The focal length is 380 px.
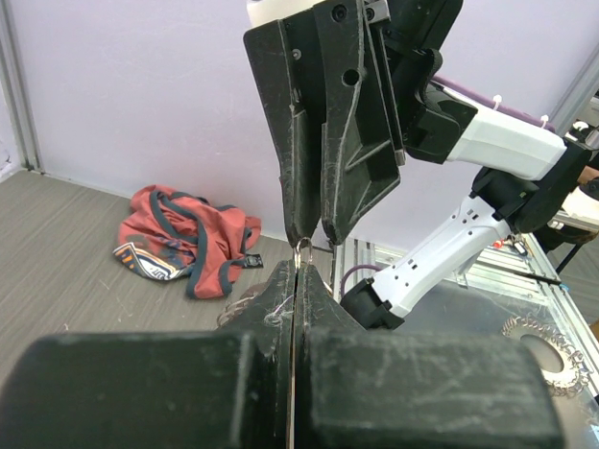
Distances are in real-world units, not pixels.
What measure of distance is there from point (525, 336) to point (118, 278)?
79.5 centimetres

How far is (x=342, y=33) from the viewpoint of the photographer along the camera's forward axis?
179mm

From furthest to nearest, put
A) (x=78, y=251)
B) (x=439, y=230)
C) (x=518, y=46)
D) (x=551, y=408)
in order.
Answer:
(x=78, y=251)
(x=518, y=46)
(x=439, y=230)
(x=551, y=408)

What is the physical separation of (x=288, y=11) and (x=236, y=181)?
64.5 centimetres

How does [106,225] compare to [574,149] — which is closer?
[574,149]

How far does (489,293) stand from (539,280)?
0.638 ft

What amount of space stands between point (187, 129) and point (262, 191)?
202 millimetres

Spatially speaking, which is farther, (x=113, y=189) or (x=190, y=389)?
(x=113, y=189)

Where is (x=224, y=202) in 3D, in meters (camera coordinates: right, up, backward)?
(-0.173, 0.049, -0.863)

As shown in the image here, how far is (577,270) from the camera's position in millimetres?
2187

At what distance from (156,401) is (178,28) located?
2.471 feet

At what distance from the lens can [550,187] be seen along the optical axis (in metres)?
0.432

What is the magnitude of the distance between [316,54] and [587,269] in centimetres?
267.6

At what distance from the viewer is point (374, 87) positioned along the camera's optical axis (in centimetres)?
19.6

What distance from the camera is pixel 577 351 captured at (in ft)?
2.476

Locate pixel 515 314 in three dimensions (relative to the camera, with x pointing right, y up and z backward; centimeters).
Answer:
(46.8, -19.5, -80.9)

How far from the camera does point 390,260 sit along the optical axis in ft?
2.812

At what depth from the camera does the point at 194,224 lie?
2.335ft

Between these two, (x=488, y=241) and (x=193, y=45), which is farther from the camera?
(x=193, y=45)

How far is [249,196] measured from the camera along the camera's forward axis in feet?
2.774

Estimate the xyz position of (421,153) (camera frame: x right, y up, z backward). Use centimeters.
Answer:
(10.6, 6.1, -32.6)

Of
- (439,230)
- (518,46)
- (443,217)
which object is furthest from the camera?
(443,217)

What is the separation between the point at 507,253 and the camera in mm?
990
